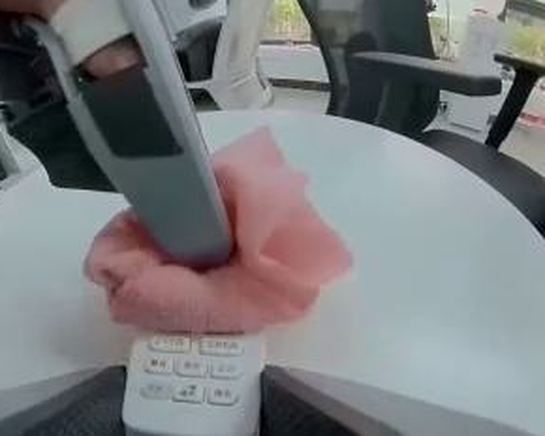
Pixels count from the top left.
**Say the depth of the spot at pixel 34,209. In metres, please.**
Roughly 0.198 m.

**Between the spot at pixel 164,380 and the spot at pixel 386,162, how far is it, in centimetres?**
roughly 23.9 cm

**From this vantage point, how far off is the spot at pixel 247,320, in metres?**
About 0.101 m.

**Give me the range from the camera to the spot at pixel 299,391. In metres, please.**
It's about 0.087 m away.

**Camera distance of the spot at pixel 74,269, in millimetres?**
Looks like 150 mm.

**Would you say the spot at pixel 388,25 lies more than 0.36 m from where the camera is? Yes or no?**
Yes

